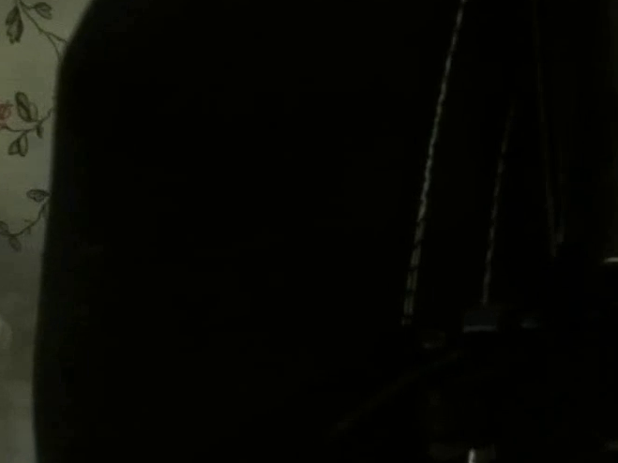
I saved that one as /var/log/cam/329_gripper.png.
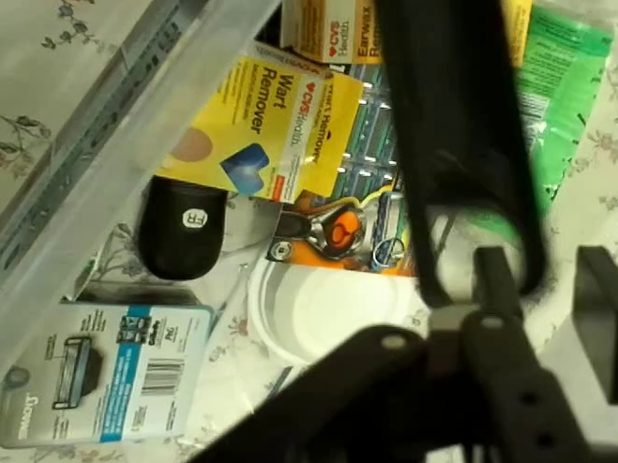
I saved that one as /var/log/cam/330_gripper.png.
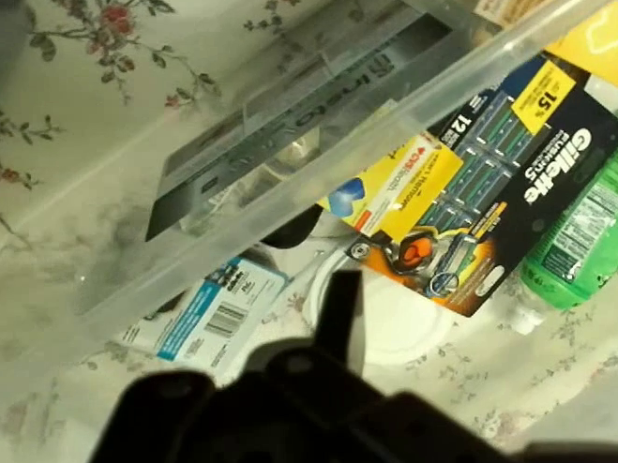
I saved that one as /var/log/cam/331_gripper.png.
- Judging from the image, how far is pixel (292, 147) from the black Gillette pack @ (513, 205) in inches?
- 11.2 in
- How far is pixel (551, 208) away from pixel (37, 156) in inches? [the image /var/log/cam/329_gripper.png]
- 7.1 in
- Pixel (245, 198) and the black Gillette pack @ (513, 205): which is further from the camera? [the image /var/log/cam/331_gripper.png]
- The black Gillette pack @ (513, 205)
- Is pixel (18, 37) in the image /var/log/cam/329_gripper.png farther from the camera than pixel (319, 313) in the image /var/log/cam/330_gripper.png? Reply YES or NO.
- NO
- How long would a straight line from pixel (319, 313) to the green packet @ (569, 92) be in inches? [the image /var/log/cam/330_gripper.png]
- 9.4 in
